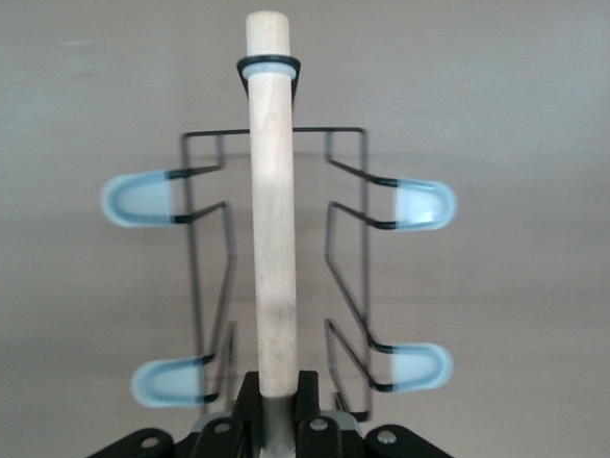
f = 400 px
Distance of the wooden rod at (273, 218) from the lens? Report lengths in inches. 5.1
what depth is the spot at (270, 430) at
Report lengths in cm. 13.5
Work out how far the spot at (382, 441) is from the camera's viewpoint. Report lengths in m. 0.105
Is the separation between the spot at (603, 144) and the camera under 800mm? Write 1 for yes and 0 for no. 1
